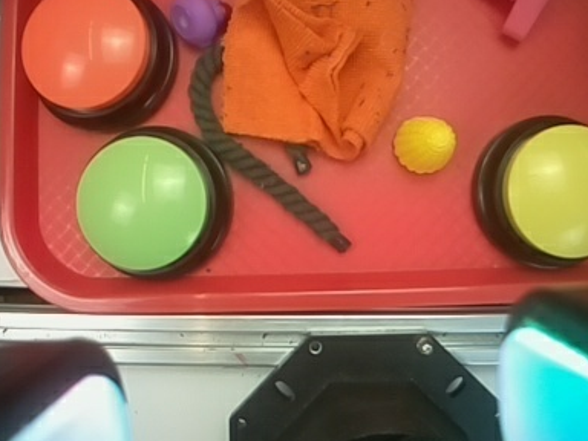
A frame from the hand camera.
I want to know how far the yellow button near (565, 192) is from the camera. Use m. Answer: 0.252 m
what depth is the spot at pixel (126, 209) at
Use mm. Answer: 271 mm
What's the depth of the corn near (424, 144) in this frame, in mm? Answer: 268 mm
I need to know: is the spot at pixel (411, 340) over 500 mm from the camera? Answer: No
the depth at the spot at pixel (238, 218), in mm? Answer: 299 mm
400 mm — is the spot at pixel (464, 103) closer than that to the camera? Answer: Yes
